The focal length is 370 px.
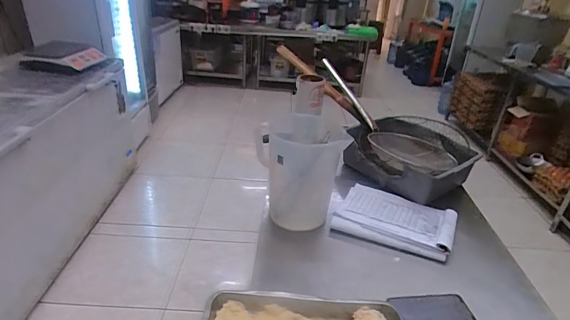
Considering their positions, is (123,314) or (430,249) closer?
(430,249)

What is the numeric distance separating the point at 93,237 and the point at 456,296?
7.388ft

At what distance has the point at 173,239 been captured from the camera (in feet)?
7.794

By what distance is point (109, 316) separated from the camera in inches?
70.68

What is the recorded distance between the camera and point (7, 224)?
1.512 m

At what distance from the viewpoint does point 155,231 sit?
2461mm

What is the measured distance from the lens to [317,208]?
3.346 feet

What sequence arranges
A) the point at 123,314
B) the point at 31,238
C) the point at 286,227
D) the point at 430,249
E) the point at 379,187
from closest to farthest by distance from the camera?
the point at 430,249, the point at 286,227, the point at 379,187, the point at 31,238, the point at 123,314

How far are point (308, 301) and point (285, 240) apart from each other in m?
0.281

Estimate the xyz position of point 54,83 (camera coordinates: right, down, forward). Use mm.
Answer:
(-1388, -462, 2202)

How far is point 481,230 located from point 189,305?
4.566 ft

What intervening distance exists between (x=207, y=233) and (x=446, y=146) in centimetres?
162.3

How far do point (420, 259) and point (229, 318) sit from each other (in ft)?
1.652

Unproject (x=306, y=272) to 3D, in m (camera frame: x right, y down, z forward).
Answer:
(0.052, 0.270, 0.876)

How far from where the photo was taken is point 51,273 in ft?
6.223

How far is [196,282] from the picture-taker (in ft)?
6.383

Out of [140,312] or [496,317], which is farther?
[140,312]

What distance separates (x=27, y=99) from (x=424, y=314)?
7.246 feet

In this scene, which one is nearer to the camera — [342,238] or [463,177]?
[342,238]

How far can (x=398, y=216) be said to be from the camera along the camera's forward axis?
3.516ft

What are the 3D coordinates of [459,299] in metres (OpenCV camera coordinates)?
(0.382, 0.306, 0.802)

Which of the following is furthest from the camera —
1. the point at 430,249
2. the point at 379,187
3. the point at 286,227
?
the point at 379,187

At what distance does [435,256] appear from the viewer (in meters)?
0.921
